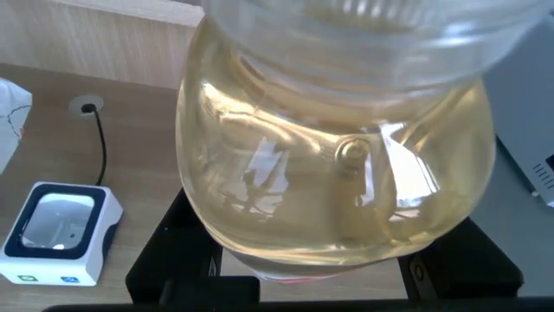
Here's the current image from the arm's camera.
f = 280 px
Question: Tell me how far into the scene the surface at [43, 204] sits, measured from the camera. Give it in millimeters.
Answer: Around 341 millimeters.

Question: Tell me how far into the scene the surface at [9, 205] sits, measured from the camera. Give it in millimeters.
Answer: Around 388 millimeters.

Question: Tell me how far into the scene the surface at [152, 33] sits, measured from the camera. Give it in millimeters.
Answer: Around 493 millimeters.

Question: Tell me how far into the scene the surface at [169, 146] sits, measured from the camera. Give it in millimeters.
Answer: Around 507 millimeters.

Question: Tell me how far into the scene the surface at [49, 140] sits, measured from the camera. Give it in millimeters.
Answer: Around 461 millimeters.

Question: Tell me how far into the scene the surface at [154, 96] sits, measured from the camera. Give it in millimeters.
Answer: Around 579 millimeters.

